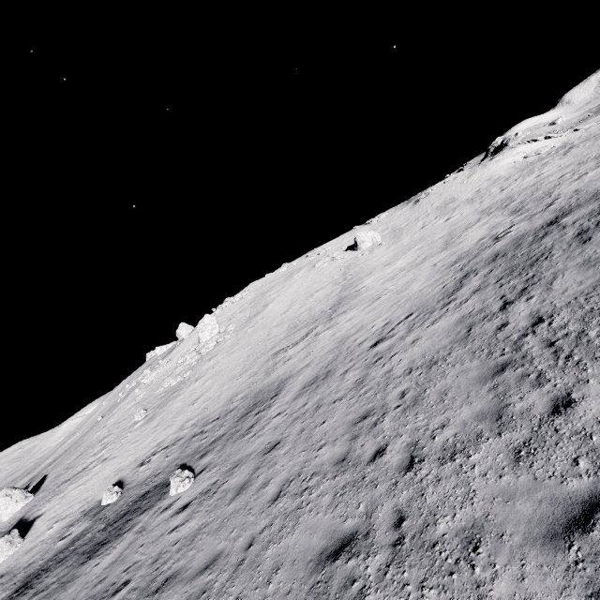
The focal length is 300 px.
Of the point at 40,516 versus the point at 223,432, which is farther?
the point at 40,516

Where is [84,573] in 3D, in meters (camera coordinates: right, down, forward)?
(-8.02, 10.18, 11.18)

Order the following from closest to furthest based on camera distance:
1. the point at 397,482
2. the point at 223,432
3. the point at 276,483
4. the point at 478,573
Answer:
the point at 478,573 < the point at 397,482 < the point at 276,483 < the point at 223,432

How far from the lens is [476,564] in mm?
4422

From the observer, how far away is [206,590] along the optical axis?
7.04m

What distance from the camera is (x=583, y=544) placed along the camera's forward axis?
12.9ft

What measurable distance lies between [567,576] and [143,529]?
44.0ft

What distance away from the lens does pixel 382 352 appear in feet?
44.0

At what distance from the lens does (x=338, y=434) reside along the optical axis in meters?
9.65

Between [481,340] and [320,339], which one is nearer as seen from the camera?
[481,340]

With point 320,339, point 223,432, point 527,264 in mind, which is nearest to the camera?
point 527,264

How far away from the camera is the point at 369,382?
11.5 metres

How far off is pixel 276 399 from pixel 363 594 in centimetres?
1115

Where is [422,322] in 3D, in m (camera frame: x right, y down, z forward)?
(5.60, 1.05, 13.74)

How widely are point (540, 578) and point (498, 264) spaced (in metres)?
13.7

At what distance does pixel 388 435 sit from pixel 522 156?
4469cm

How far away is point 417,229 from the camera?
34.3m

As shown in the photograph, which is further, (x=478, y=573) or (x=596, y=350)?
(x=596, y=350)

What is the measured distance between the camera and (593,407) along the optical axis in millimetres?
5535

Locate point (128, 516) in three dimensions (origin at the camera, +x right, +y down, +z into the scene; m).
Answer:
(-7.71, 9.74, 13.52)

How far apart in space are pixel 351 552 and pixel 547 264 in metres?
12.2

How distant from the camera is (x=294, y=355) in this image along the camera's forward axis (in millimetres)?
20828

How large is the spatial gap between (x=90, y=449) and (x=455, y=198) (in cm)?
5013
